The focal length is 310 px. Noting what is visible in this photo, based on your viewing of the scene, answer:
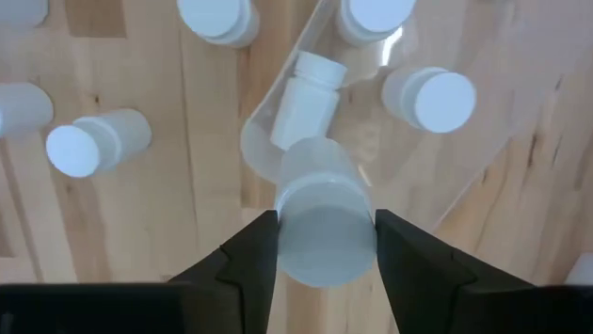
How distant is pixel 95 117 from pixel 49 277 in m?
0.218

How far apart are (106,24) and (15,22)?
65 millimetres

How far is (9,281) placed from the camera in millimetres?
323

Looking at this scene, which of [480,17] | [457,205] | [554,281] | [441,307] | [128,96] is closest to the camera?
[441,307]

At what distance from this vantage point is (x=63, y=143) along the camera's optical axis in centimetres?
19.9

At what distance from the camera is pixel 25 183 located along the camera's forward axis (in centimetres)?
28.6

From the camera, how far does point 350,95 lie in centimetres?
25.1

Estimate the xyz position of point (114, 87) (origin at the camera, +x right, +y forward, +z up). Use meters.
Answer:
(-0.153, 0.256, 0.066)

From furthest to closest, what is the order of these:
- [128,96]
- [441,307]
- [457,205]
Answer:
[457,205], [128,96], [441,307]

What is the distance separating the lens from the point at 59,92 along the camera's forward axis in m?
0.258

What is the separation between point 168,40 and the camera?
0.243 m

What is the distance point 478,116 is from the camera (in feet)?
0.832

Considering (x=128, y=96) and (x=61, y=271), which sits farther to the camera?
(x=61, y=271)

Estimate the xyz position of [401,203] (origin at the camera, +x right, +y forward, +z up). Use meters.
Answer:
(0.097, 0.280, -0.034)

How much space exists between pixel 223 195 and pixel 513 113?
0.854ft

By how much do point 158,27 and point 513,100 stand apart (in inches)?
11.52

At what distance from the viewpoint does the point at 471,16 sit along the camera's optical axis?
0.231 metres

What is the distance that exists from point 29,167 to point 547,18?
0.454 m

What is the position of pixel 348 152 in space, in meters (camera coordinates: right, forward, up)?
(0.046, 0.267, 0.012)

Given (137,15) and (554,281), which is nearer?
(137,15)

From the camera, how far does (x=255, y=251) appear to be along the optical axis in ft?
0.238

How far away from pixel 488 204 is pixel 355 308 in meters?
0.168
